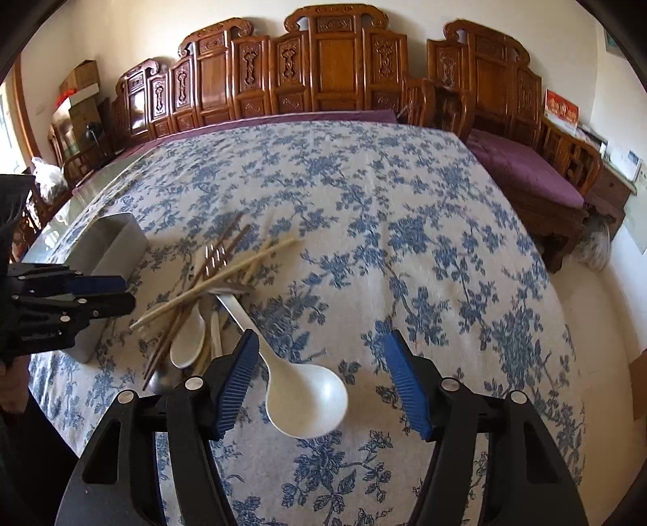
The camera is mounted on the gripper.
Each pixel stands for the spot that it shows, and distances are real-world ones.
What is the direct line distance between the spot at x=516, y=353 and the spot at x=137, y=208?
610 mm
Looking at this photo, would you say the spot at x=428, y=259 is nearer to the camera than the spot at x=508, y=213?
yes
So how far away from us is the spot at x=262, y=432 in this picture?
151 mm
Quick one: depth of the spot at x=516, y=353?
169 mm
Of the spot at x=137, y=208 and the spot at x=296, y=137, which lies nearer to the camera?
the spot at x=137, y=208
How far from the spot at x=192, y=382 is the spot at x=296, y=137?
556 mm
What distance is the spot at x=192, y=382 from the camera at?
72 mm
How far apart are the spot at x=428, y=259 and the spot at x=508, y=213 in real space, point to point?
201 mm
